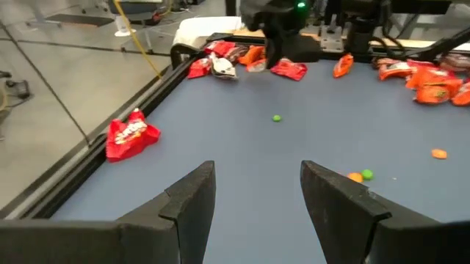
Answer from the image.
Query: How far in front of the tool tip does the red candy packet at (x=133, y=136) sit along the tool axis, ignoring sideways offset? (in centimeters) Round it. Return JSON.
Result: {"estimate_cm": 22}
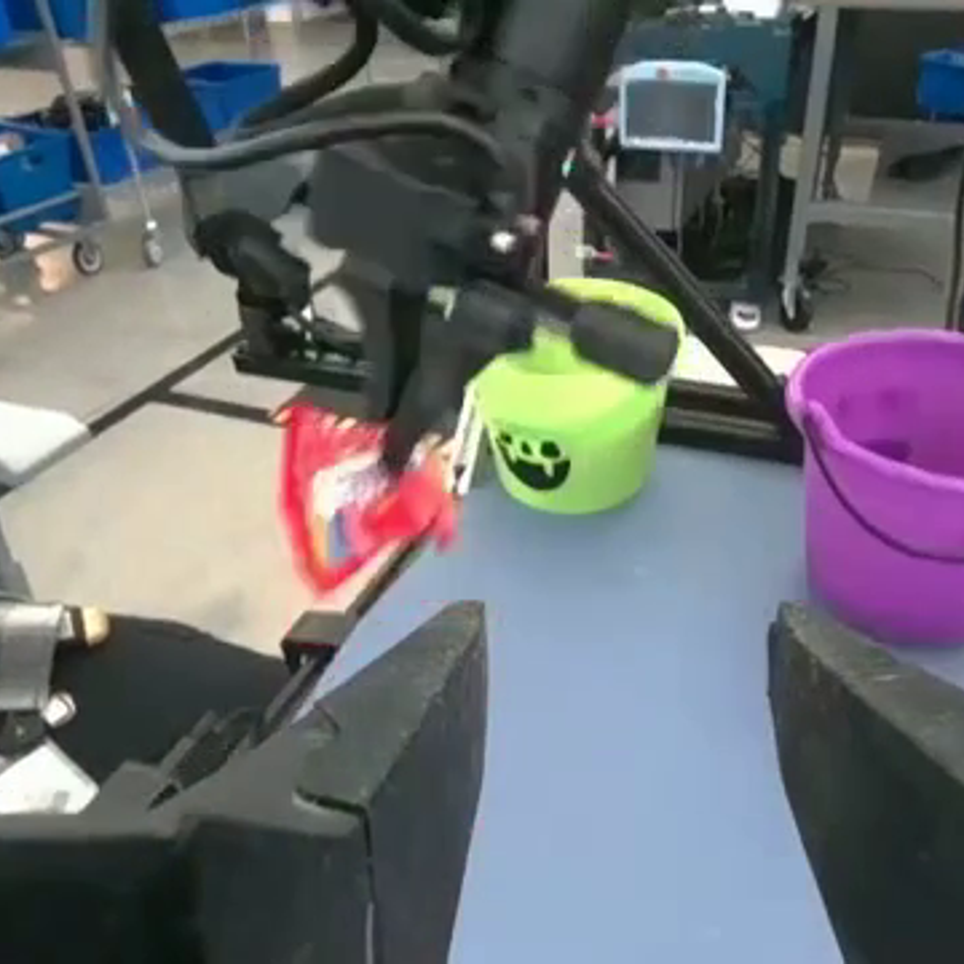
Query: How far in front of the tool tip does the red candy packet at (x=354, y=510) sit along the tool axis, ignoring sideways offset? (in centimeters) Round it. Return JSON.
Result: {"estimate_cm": 21}
